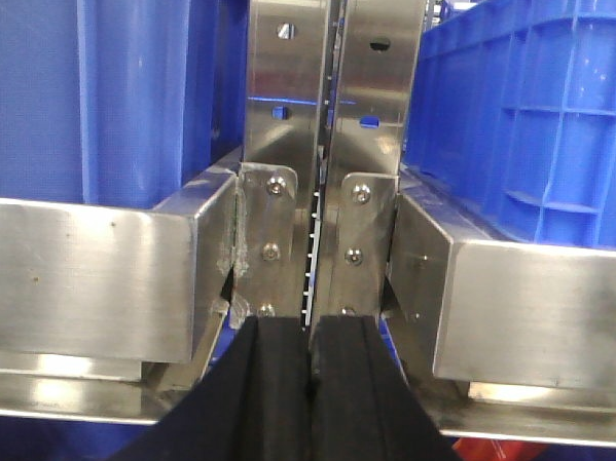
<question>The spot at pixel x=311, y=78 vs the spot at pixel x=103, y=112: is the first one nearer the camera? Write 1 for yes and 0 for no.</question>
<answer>0</answer>
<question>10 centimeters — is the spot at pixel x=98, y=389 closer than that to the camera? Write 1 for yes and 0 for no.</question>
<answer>0</answer>
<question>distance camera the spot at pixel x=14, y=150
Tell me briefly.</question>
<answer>Depth: 24.4 centimeters.</answer>
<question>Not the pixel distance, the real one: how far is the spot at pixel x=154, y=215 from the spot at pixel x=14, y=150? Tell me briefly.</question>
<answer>Roughly 8.9 centimeters in a straight line.</answer>
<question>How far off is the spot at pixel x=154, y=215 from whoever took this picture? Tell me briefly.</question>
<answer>The spot at pixel x=154, y=215 sits about 21.4 centimeters away.</answer>
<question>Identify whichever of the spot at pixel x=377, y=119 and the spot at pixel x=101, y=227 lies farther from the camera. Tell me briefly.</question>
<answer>The spot at pixel x=377, y=119 is the farther one.</answer>
